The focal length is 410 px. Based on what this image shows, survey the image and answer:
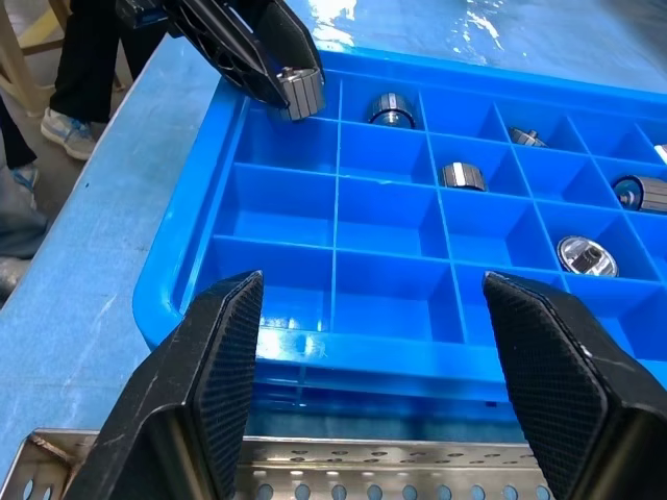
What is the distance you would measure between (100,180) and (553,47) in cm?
48.9

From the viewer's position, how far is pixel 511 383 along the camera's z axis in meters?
0.091

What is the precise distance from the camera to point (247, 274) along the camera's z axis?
0.102m

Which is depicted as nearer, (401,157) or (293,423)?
(293,423)

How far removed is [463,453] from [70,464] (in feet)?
0.462

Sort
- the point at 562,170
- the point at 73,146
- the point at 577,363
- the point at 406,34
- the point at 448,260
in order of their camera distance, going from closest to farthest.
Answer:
1. the point at 577,363
2. the point at 448,260
3. the point at 562,170
4. the point at 406,34
5. the point at 73,146

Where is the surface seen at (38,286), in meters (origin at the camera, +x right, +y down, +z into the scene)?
(-0.135, 0.018, 0.194)

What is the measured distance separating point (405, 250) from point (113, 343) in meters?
0.146

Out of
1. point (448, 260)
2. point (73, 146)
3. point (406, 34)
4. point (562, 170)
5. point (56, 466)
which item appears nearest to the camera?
point (56, 466)

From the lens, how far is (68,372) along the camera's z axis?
0.171 metres

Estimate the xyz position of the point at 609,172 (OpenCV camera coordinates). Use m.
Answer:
(0.170, -0.045, 0.239)

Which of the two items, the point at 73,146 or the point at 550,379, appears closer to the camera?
the point at 550,379

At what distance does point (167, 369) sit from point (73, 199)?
20.7 cm

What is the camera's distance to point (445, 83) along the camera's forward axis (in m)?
0.248

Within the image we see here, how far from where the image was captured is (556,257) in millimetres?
187

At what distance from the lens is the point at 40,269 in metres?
0.200

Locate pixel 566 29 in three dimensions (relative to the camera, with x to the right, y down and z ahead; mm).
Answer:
(303, -272, 501)

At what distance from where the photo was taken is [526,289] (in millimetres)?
84

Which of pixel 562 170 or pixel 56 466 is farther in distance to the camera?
pixel 562 170

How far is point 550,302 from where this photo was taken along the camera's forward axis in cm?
7.7

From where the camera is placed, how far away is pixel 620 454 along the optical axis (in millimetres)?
59

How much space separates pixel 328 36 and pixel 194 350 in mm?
403

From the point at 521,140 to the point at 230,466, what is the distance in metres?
0.262
